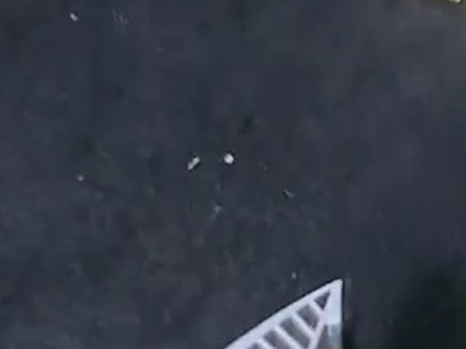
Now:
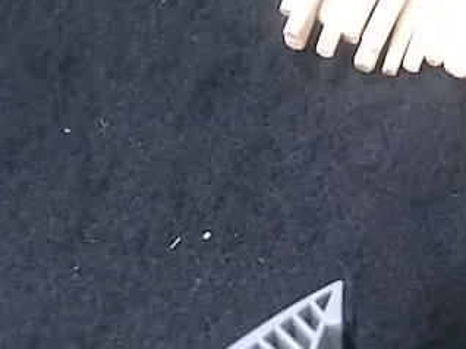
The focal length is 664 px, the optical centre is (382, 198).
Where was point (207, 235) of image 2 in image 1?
[229, 159]
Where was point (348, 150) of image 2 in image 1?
[395, 81]
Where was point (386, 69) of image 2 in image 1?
out of view
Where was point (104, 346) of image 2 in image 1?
[113, 269]
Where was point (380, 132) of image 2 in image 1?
[433, 68]
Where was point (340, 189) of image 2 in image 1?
[383, 128]
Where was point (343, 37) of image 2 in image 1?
out of view
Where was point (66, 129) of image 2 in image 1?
[77, 20]
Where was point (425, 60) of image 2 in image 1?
out of view
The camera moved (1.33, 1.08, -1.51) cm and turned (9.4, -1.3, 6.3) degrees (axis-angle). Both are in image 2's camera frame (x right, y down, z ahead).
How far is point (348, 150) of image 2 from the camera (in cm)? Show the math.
Same point in image 1: (395, 81)
Lens distortion: small
Without the rotation = (395, 81) rotated by (-9.4, 1.3, -6.3) degrees = (403, 189)
Disparity in x = 403 - 348 = 55 px
Pixels from centre = 403 - 382 = 21 px
Depth = (focal length * move right - pixels from centre * move ahead) / disparity = (664 * 1.33 - 21 * (-1.51)) / 55 = (883.12 - (-31.71)) / 55 = 914.83 / 55 = 16.6 cm
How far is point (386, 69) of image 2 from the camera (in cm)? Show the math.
Same point in image 1: out of view, so can't triangulate
Depth by eye: about 16.8 cm
